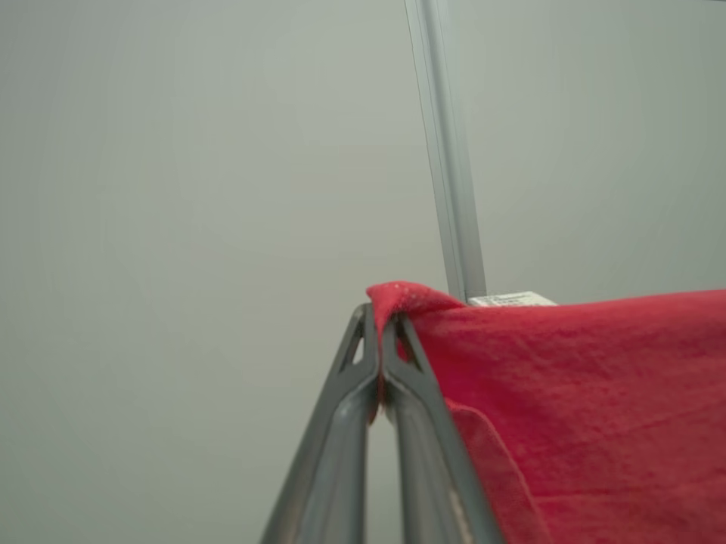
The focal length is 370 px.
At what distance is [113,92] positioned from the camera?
0.438 metres

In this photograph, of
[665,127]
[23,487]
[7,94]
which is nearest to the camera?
[7,94]

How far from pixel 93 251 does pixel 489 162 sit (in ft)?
1.751

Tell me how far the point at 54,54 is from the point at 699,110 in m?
0.872

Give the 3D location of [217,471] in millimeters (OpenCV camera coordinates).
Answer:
(-208, 286, 523)

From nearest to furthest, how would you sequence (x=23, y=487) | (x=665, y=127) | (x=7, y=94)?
(x=7, y=94) → (x=23, y=487) → (x=665, y=127)

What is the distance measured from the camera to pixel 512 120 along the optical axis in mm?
544

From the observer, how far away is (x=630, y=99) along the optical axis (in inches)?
20.78

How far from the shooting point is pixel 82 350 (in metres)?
0.474

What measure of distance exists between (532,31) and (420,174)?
0.271 m

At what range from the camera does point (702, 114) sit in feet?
1.767

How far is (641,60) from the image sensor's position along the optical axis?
51.8 cm

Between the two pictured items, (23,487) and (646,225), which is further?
(646,225)

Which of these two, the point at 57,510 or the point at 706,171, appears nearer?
the point at 57,510

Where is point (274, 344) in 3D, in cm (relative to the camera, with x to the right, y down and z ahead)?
(-12.5, 10.3, 52.8)

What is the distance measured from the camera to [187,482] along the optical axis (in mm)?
512

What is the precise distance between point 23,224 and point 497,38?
25.67 inches

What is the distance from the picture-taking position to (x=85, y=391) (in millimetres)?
478

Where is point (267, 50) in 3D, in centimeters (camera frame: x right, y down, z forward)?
(-11.9, -27.8, 48.0)

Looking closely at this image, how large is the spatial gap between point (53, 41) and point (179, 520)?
2.014 feet

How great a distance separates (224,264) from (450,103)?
38.5 centimetres

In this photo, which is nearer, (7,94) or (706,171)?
(7,94)

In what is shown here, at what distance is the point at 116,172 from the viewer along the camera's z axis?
1.466ft
